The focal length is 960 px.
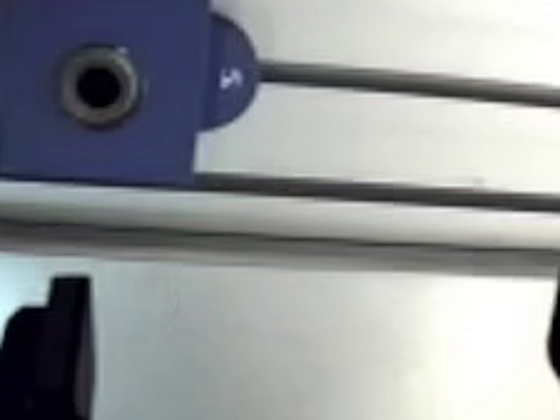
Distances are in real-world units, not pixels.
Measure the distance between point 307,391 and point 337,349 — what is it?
0.090 feet

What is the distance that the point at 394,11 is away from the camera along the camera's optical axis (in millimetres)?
359

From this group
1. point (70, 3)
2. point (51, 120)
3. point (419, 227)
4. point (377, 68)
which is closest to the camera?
point (70, 3)

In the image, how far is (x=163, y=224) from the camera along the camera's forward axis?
1.303ft

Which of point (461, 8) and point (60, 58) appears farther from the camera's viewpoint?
point (461, 8)

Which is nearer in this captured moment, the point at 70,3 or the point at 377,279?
the point at 70,3

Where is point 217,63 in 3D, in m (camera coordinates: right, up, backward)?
(-0.023, 0.055, -0.353)

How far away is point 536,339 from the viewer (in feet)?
1.438

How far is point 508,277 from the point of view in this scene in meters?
0.419

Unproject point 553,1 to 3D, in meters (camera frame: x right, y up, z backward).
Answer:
(0.110, 0.082, -0.363)

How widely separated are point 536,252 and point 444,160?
0.229 ft

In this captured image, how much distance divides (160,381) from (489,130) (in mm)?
182

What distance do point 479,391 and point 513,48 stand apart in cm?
17.1

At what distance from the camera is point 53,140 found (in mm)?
346

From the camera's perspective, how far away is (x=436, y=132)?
388mm

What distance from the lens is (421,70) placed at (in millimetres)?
373

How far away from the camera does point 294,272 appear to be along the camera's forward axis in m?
0.404

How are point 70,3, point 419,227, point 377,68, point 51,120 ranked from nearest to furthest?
point 70,3, point 51,120, point 377,68, point 419,227

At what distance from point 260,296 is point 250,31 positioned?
11.6cm

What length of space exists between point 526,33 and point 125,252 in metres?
0.186

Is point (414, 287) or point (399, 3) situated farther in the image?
point (414, 287)

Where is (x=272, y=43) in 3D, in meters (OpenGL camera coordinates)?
(-0.002, 0.063, -0.361)

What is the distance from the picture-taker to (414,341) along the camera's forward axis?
1.416ft
